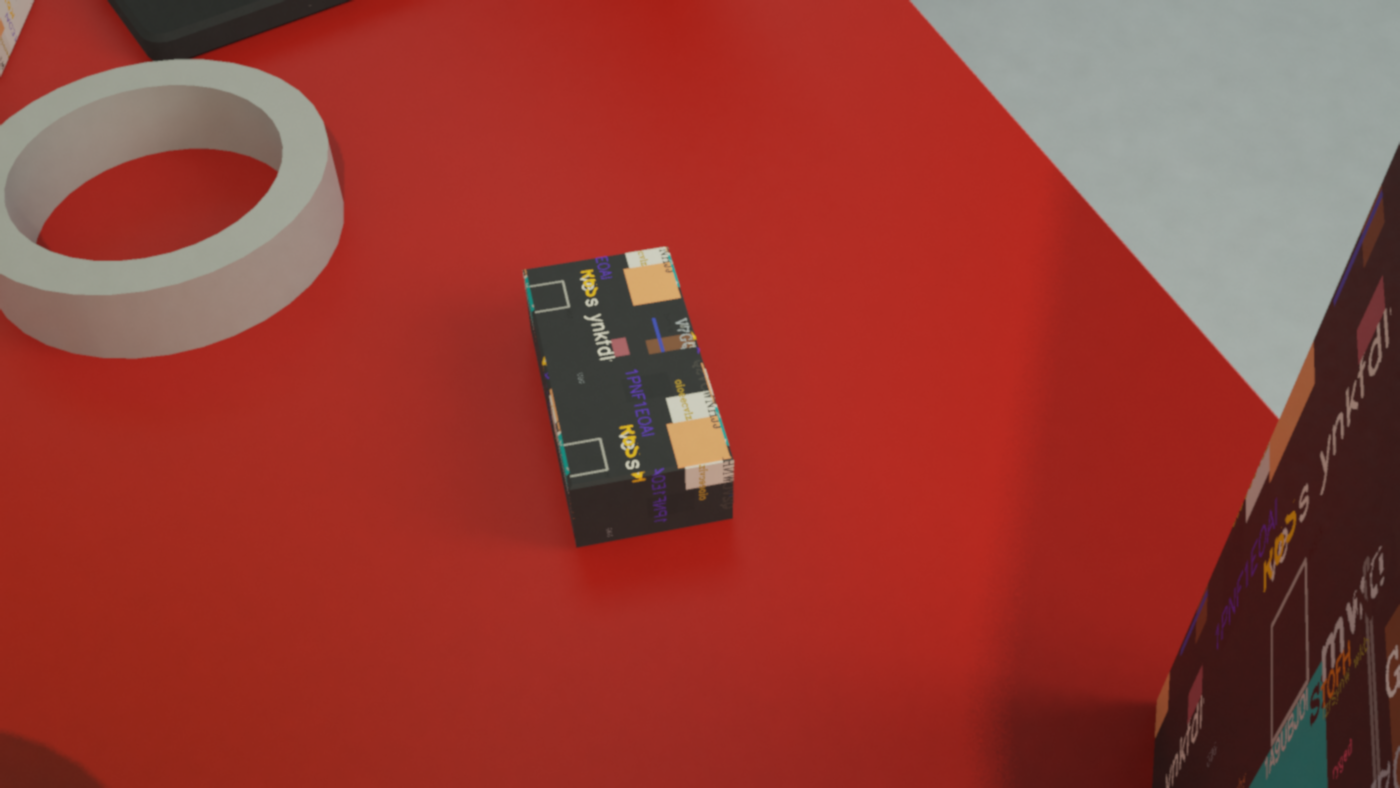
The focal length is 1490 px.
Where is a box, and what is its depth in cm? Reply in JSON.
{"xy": [628, 397], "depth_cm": 36.0}
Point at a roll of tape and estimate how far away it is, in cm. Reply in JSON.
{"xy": [188, 279], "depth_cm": 38.8}
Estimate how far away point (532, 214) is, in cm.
44.0
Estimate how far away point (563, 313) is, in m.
0.379
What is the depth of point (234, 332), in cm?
40.7
